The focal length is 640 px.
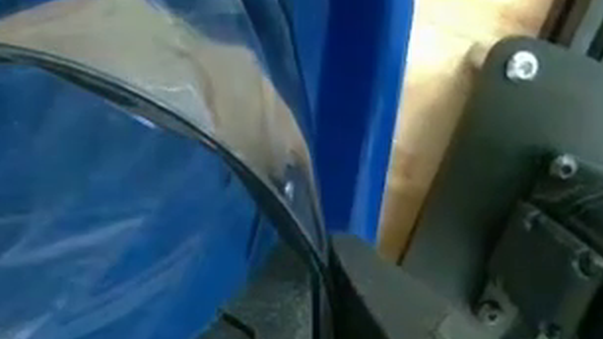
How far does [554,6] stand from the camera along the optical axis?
0.216m

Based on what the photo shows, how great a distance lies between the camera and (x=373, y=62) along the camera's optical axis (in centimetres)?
19.6

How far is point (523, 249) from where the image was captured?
0.652 ft

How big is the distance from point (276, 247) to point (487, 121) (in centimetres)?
12.9

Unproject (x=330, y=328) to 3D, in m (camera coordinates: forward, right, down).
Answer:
(0.090, 0.004, 0.022)

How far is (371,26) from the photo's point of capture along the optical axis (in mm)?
194

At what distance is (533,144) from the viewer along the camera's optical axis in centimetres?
21.2

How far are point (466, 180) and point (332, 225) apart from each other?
4.6 centimetres

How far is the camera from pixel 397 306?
78 millimetres

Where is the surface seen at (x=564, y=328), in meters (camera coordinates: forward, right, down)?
(0.178, 0.070, 0.042)

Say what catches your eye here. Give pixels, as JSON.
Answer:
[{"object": "clear plastic cup", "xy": [10, 219]}]

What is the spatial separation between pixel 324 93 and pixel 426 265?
2.66 inches

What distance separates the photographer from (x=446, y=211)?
0.706ft

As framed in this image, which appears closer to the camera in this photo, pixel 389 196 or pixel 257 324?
pixel 257 324

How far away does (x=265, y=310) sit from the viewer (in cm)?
7.5

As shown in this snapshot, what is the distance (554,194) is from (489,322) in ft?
0.163
